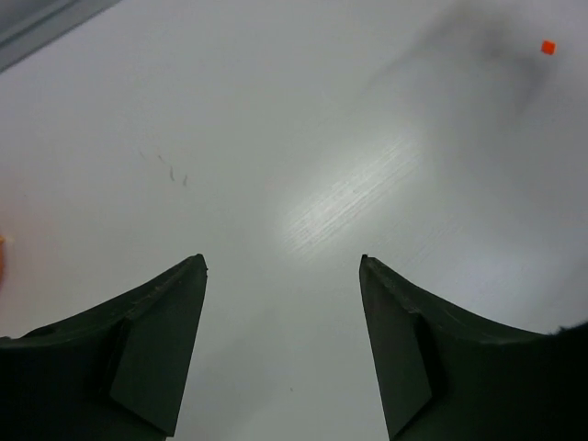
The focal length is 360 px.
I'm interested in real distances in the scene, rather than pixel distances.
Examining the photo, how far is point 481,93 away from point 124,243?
47.9 centimetres

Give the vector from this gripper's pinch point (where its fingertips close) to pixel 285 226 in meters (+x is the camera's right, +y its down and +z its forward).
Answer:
(-0.007, -0.012, 0.266)

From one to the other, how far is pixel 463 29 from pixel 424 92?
0.113 meters

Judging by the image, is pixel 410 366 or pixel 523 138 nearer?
pixel 410 366

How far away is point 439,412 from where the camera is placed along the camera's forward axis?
0.233 ft

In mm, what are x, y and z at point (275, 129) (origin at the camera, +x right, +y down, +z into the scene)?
(-27, -111, 433)

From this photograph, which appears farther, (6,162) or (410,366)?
(6,162)

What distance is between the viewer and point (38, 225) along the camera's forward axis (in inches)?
15.30

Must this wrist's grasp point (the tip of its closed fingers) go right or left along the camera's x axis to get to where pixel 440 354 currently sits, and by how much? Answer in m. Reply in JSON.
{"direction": "right", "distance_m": 0.034}

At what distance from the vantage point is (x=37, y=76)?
41.5 cm

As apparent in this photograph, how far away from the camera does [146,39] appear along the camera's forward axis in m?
0.435

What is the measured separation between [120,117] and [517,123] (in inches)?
19.52

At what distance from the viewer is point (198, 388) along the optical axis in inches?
14.90

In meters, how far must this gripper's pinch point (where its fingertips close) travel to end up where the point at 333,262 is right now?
0.271

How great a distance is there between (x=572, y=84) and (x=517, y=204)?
0.195 m

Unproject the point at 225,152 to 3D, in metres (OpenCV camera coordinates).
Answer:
(-0.084, -0.080, 0.422)

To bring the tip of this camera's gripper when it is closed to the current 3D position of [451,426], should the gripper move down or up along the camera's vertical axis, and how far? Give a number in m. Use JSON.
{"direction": "down", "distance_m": 0.022}

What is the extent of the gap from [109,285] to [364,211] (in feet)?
0.970

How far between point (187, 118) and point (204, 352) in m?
0.266

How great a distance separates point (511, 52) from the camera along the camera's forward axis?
1.583ft

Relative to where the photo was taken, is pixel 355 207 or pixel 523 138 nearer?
pixel 355 207

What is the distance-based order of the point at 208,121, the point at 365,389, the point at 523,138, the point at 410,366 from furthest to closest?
1. the point at 523,138
2. the point at 208,121
3. the point at 365,389
4. the point at 410,366

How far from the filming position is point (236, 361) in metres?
0.386

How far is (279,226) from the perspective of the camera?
0.415m

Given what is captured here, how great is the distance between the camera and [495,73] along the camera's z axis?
0.475 m

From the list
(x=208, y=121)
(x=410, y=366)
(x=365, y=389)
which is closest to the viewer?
(x=410, y=366)

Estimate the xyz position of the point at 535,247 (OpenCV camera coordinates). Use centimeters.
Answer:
(29.3, 3.3, 44.1)
